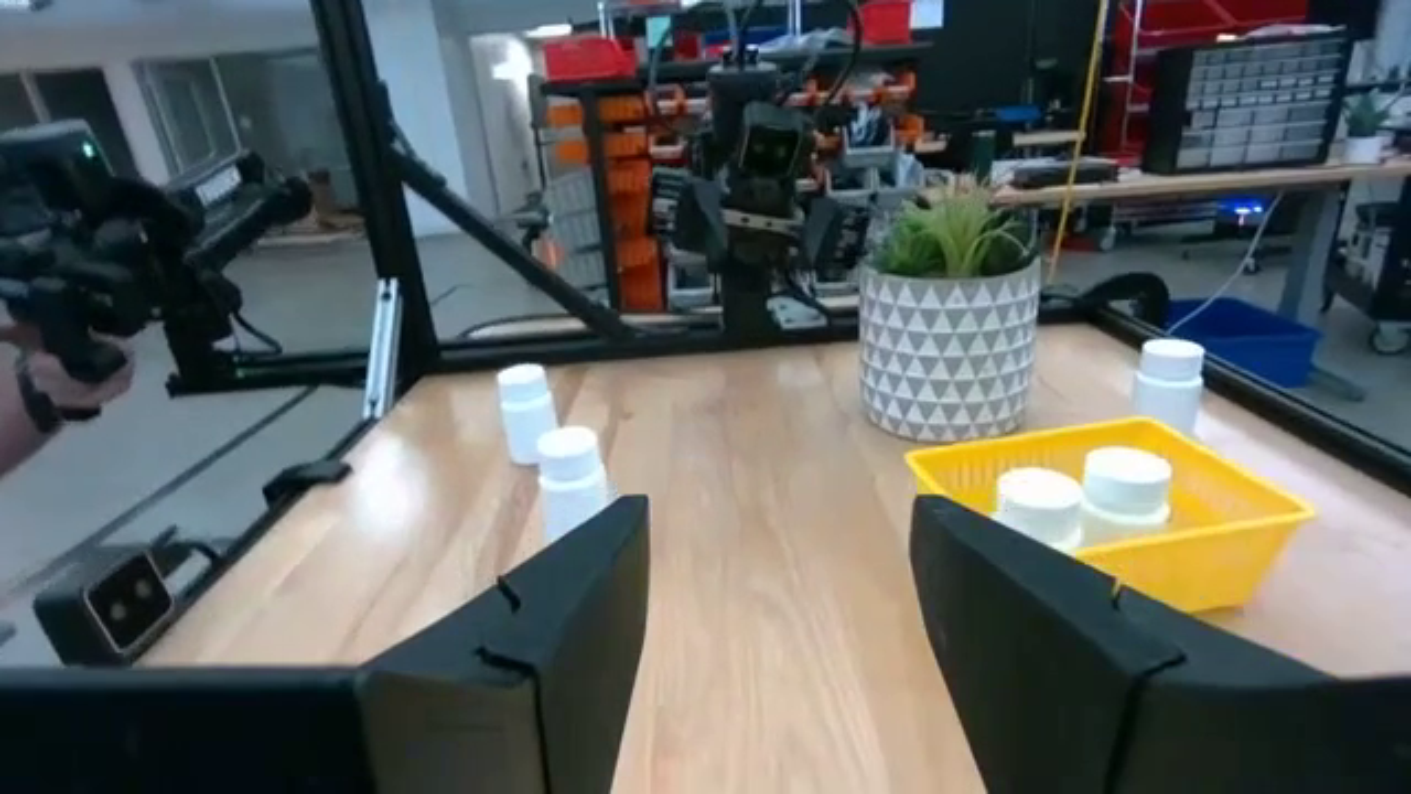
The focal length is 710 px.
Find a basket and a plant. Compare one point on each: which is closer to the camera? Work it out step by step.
Basket: at (1198, 565), depth ≈ 32.6 cm
Plant: at (953, 239), depth ≈ 49.8 cm
Depths: 32.6 < 49.8
Answer: basket
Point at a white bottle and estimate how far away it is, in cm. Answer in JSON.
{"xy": [1169, 387], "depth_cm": 48.7}
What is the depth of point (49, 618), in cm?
34.7
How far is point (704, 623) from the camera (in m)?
0.369
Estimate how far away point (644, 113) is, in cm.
230.1
